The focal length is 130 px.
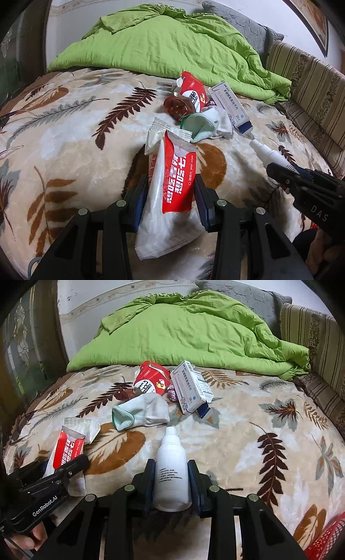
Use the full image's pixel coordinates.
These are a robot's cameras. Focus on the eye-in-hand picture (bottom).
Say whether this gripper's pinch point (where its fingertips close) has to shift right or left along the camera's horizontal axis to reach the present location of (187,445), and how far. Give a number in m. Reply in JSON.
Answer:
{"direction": "right", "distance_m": 0.024}

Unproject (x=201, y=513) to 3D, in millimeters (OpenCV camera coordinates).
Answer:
(18, 49, 64)

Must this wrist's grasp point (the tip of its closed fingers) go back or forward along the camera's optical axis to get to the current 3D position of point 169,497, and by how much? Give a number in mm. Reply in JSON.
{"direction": "back", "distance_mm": 49}

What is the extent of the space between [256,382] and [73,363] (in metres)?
0.84

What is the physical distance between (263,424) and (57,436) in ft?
1.35

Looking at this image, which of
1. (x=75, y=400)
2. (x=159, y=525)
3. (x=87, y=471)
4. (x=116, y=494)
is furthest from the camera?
(x=75, y=400)

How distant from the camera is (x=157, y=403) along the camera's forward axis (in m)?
0.20

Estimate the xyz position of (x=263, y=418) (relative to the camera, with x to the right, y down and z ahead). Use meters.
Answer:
(0.190, -0.022, 0.221)

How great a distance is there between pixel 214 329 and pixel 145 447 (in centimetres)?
58.2

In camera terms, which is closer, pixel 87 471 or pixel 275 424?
pixel 87 471

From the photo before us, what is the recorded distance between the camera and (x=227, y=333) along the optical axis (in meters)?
0.44

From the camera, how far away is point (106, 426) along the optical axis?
22.6 cm

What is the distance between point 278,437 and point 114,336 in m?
0.69

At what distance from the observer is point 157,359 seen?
1.459 ft

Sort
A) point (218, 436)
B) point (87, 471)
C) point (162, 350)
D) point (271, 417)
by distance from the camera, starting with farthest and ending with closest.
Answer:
1. point (162, 350)
2. point (271, 417)
3. point (218, 436)
4. point (87, 471)

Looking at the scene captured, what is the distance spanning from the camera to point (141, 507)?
65mm

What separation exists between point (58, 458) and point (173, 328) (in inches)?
23.42

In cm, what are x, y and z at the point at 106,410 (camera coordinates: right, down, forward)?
(-14.0, -4.0, 26.4)

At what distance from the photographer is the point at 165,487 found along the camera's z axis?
8.5 cm

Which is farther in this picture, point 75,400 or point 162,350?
point 162,350

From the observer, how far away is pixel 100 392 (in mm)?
307

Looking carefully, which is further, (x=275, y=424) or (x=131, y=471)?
(x=275, y=424)

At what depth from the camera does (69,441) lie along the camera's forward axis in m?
0.14

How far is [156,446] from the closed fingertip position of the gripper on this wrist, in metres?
0.06

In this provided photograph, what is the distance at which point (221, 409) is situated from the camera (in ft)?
0.81

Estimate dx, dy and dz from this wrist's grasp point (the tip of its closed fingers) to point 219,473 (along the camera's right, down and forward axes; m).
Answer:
(0.059, 0.018, 0.017)

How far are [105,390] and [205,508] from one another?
355 mm
